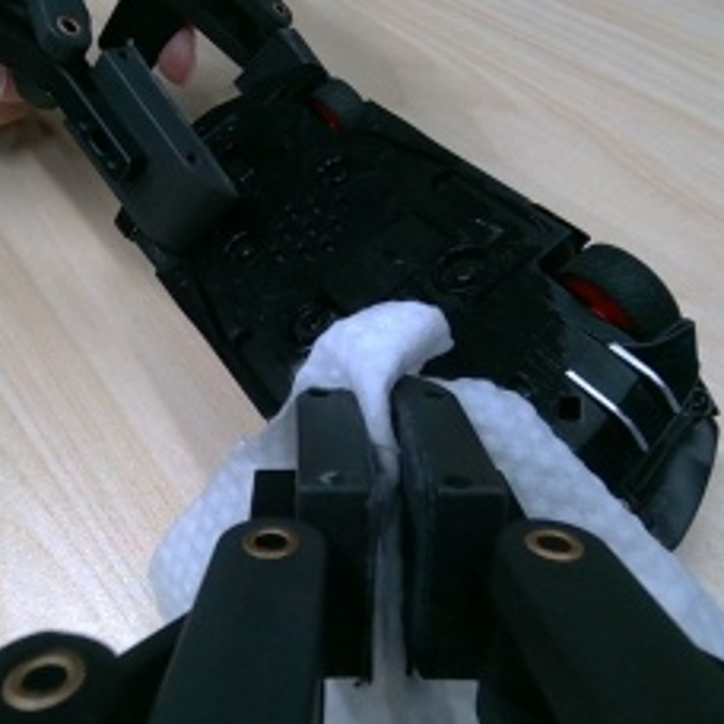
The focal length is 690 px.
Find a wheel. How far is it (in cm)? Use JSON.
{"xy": [608, 277], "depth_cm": 10.3}
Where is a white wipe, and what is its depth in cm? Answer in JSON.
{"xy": [401, 719], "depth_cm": 8.3}
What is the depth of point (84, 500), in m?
0.16
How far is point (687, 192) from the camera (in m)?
0.18
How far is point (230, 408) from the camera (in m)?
0.17
